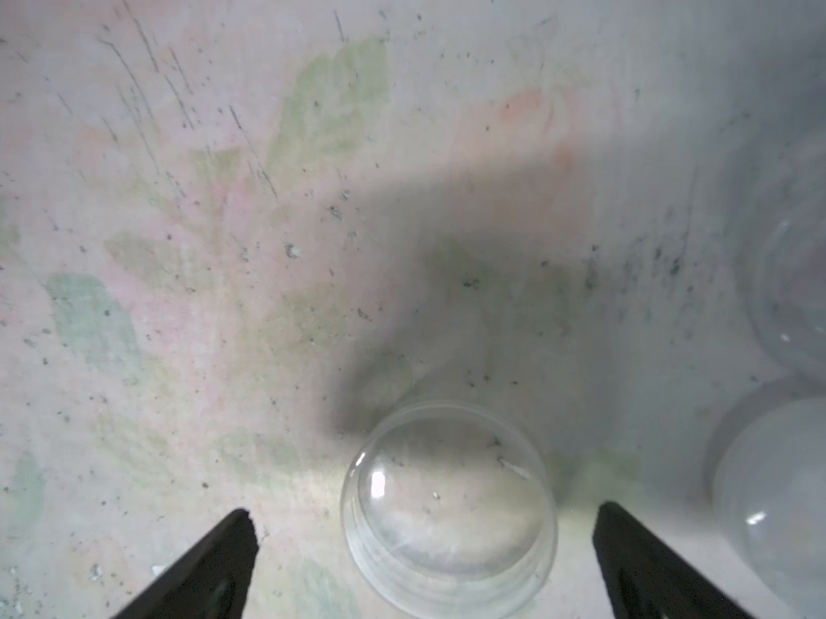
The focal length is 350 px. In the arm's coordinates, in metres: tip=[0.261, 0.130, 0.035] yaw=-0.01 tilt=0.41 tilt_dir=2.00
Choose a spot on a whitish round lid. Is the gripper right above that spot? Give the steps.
Whitish round lid: at (808, 500)
Going straight down, the gripper lands at: (430, 476)
Offset right in the picture ≈ 0.109 m
Offset up in the picture ≈ 0.003 m
Picture right, in the arm's axes = (cos(yaw), sin(yaw)) = (cos(-0.01), sin(-0.01)) = (1.000, -0.010)
Picture up, in the arm's axes = (-sin(yaw), cos(yaw)) = (0.010, 1.000)
Move = offset right × picture right + offset up × picture up = 0.109 × (1.000, -0.010) + 0.003 × (0.010, 1.000) = (0.109, 0.002) m
New position = tip + move = (0.261, 0.130) + (0.109, 0.002) = (0.370, 0.132) m
Distance to move = √(0.109² + 0.002²) = 0.109 m
Lined up (within 0.02 m)? 0.109 ≥ 0.02, so no
